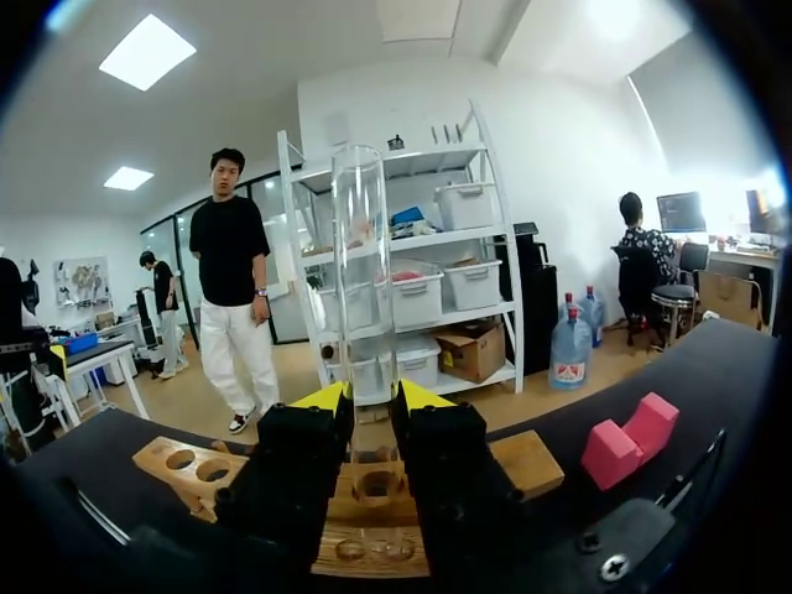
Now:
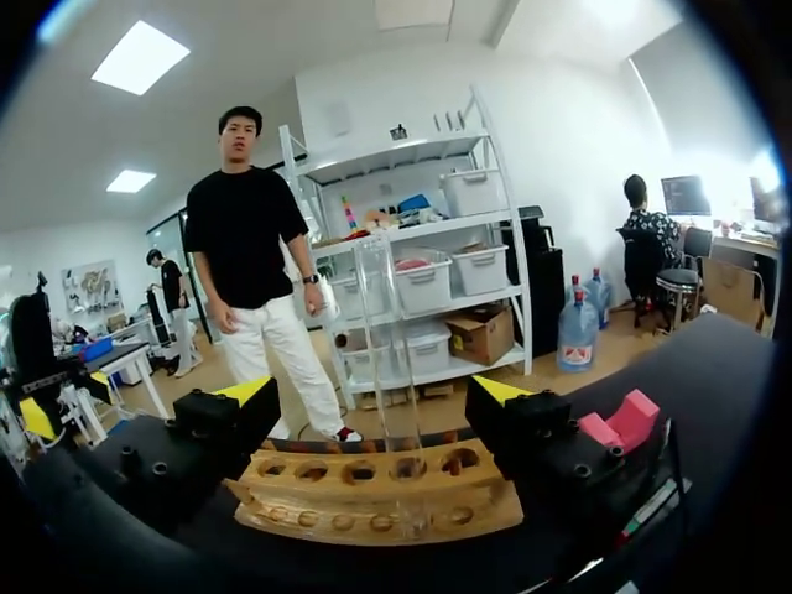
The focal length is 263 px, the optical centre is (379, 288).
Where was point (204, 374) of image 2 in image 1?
[190, 379]
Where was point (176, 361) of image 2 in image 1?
[161, 364]
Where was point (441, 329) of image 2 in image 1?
[430, 344]
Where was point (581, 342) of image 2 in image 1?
[573, 359]
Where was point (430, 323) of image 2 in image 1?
[419, 338]
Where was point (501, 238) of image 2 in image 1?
[495, 253]
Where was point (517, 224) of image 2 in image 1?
[512, 240]
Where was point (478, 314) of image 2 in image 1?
[469, 330]
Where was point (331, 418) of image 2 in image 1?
hidden
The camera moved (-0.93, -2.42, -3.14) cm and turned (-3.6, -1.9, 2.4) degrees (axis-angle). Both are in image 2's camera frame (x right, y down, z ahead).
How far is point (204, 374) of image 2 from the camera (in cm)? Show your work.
Same point in image 1: (190, 379)
Lens distortion: too large to triangulate
Depth ≈ 247.9 cm
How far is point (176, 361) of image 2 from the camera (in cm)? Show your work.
Same point in image 1: (161, 364)
Lens distortion: too large to triangulate
Depth ≈ 269.3 cm
